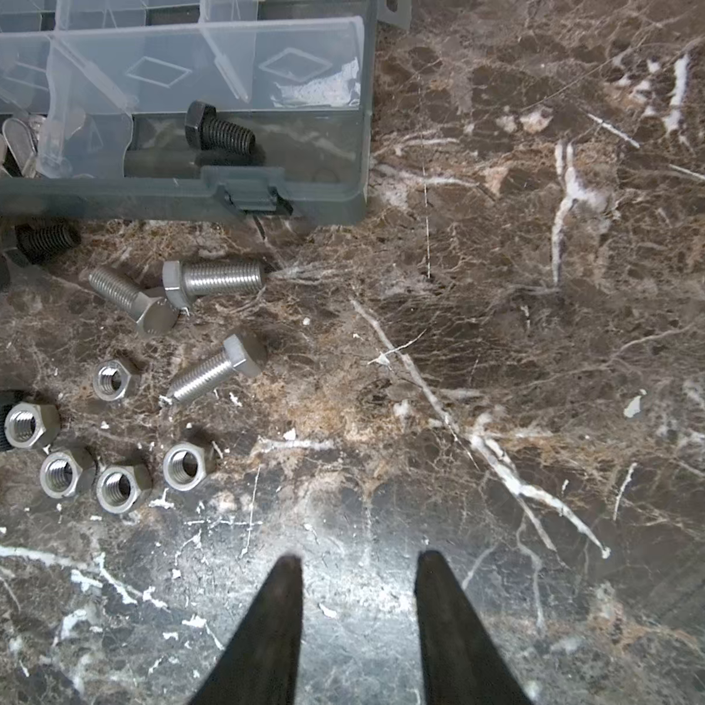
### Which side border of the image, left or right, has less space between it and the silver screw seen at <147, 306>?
Left

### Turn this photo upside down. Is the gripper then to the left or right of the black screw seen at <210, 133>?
Left

